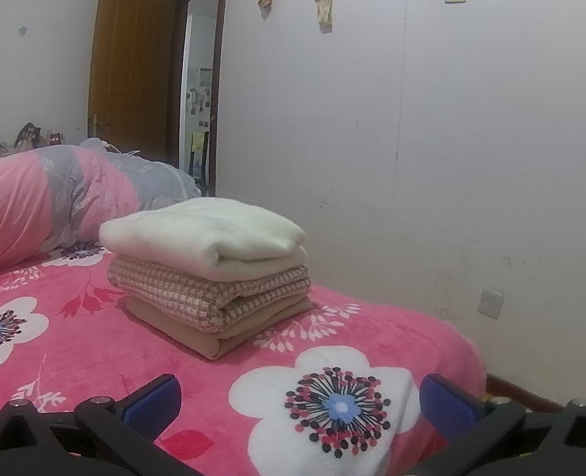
depth reading for the pink flowered bedspread at (x=54, y=346) = 0.5 m
camera proximity the spot at pixel (x=164, y=112) vs the spot at pixel (x=122, y=105) = the spot at pixel (x=122, y=105)
the brown door at (x=129, y=75) observed depth = 2.2 m
the spot at pixel (x=242, y=72)/the spot at pixel (x=457, y=96) farther from lens = the spot at pixel (x=242, y=72)
